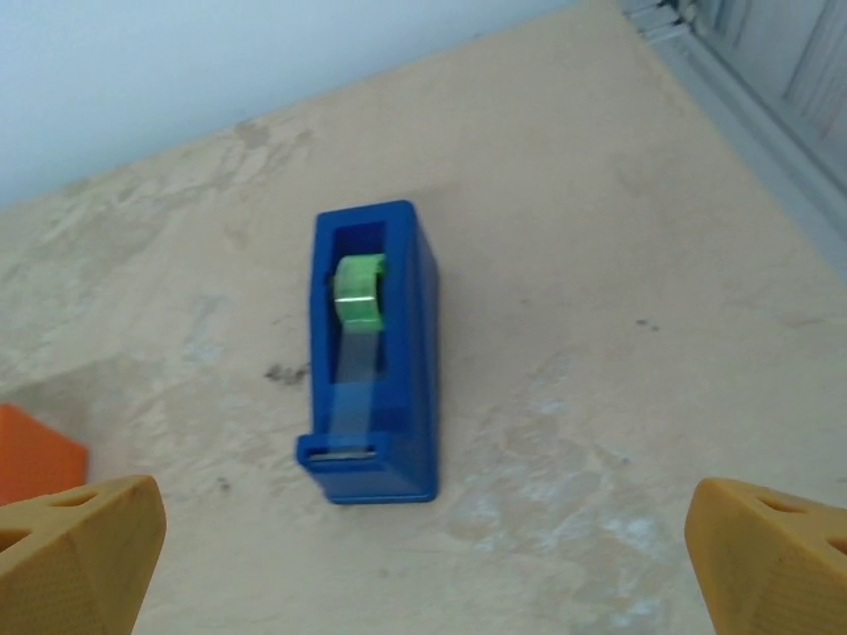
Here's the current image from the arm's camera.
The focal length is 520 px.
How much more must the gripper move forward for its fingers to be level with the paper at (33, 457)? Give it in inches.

Around 6.0 inches.

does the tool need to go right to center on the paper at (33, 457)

Nope.

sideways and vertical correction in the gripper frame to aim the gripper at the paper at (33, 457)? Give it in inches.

Left: 8.7 inches, then down: 5.1 inches.

